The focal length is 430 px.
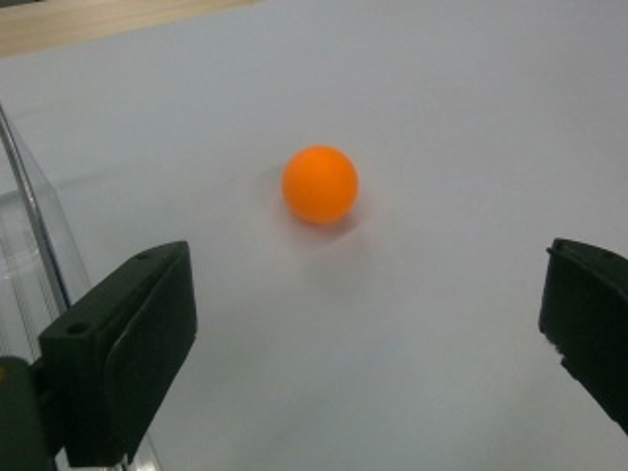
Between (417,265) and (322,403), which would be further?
(417,265)

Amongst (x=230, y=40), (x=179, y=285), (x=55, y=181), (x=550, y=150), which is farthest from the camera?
(x=230, y=40)

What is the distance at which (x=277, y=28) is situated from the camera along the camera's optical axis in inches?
12.98

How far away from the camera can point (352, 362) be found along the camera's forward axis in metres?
0.191

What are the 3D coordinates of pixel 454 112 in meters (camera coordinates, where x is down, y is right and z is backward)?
(-0.087, 0.100, -0.299)

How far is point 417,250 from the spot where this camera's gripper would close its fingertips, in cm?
12.4

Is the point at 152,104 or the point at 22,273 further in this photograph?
the point at 152,104

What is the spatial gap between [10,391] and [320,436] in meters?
0.136

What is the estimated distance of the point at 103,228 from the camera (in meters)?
0.217

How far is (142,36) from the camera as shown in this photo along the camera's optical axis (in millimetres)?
304

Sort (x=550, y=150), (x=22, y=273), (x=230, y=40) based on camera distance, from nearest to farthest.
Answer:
1. (x=22, y=273)
2. (x=550, y=150)
3. (x=230, y=40)

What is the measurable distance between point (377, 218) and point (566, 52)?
0.881ft

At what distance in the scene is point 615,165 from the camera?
285 millimetres

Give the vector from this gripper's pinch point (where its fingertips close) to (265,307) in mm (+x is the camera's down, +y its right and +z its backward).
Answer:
(26, -35, -89)

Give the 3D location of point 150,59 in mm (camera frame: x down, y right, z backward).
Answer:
(-120, -111, -292)

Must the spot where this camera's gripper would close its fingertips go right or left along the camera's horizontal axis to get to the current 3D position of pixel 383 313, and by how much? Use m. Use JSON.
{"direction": "right", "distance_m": 0.021}

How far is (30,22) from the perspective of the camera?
0.325 meters

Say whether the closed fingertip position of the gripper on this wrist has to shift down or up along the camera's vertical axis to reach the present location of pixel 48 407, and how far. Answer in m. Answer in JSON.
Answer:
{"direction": "down", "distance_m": 0.017}

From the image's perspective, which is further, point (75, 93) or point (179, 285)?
point (75, 93)

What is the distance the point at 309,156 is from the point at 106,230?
10.8 centimetres

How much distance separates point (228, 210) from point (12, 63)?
0.180 metres

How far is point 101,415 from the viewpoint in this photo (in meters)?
0.064

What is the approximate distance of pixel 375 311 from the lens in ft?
0.678

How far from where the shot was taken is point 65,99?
0.264m

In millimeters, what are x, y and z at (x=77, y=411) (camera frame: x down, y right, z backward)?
(26, -35, -63)

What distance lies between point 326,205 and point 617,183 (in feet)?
0.677

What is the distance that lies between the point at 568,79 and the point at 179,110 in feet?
0.995
